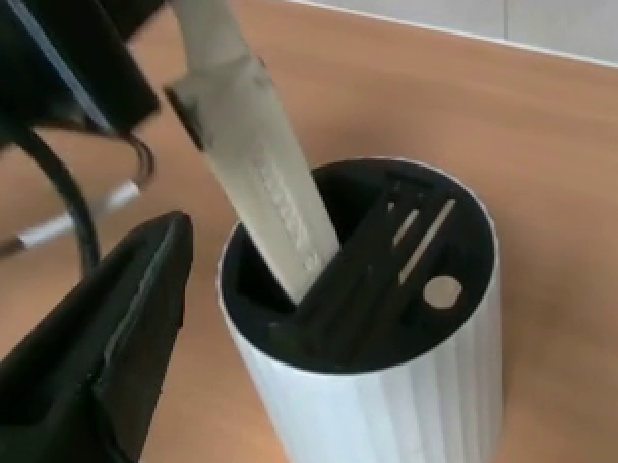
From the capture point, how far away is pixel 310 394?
1.070 feet

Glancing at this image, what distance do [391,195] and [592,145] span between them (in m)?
0.383

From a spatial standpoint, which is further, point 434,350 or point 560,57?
point 560,57

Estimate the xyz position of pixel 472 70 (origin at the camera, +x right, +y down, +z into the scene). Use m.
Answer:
(0.195, -0.191, 0.768)

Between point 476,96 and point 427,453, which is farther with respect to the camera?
point 476,96

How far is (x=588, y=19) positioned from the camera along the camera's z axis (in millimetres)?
672

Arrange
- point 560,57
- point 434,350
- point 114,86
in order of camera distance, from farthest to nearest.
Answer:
point 560,57, point 434,350, point 114,86

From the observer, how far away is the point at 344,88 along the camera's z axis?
806mm

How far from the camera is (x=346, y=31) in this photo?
0.867m

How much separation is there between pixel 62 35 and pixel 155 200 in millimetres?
529

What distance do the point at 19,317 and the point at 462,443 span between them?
0.460 metres

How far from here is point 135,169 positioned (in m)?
0.783

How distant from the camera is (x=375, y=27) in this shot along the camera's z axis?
861 mm

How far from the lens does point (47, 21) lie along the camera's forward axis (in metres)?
0.204

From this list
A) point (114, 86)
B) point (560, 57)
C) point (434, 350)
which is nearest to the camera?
point (114, 86)

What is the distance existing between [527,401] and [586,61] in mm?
433

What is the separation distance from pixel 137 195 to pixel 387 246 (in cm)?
44.6

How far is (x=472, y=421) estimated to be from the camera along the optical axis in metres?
0.362

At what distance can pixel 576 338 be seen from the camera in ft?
1.663

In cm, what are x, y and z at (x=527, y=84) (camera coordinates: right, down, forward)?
(24.8, -16.7, 72.7)

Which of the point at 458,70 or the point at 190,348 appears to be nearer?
the point at 190,348

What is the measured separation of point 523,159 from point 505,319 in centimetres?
21.5

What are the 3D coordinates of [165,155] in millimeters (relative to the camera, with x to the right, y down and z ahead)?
(-163, -88, 802)
